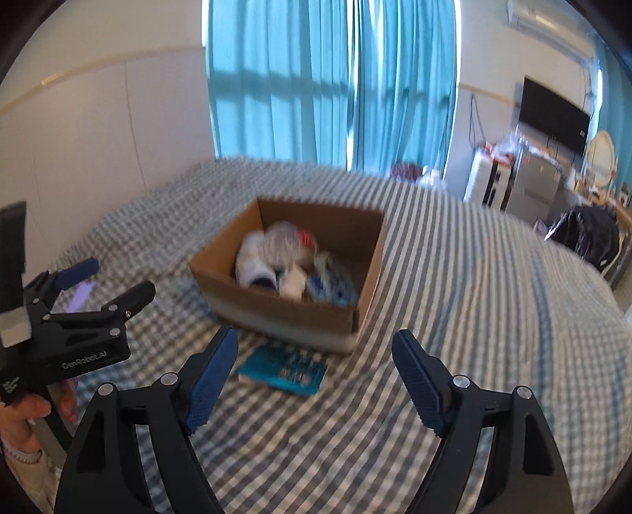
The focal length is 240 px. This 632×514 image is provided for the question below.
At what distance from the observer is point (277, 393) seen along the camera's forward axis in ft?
0.843

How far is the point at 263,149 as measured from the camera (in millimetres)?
1181

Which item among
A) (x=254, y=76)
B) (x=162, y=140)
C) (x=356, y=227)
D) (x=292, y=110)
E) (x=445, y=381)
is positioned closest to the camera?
(x=445, y=381)

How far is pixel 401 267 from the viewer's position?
0.404 metres

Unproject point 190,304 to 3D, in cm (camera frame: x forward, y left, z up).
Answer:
(34.8, 19.9, -6.1)

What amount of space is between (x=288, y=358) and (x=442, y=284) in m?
0.270

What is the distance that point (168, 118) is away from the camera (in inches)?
23.64

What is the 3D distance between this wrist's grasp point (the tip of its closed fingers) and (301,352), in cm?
19.8

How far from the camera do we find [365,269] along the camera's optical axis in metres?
0.397

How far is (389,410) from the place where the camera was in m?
0.235

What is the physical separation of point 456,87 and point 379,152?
40.80 inches

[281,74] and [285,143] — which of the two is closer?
[281,74]

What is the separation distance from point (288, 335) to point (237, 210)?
369 millimetres

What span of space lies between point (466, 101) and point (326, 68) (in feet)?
3.870

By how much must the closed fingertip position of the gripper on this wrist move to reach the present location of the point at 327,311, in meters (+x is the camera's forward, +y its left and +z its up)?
(0.102, -0.010, -0.007)

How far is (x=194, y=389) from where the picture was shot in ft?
0.219

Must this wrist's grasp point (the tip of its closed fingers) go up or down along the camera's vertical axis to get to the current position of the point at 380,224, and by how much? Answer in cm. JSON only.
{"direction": "up", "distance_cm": 9.9}

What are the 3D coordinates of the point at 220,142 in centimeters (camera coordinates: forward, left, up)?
(91.9, 42.0, 54.5)

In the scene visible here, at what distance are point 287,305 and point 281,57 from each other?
54.54 inches

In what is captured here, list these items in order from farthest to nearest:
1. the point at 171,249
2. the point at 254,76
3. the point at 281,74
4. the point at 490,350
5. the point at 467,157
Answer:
the point at 467,157 → the point at 281,74 → the point at 254,76 → the point at 171,249 → the point at 490,350

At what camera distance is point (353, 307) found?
0.734 ft

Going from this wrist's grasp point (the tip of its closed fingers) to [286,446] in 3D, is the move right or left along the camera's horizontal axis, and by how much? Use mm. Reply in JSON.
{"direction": "left", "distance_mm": 32}

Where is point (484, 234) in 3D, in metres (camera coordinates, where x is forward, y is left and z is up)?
(0.424, -0.357, 0.067)

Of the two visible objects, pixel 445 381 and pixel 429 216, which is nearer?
pixel 445 381

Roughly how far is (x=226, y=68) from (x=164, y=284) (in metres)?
0.982

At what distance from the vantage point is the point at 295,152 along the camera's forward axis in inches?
56.09

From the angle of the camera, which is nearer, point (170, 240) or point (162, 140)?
point (170, 240)
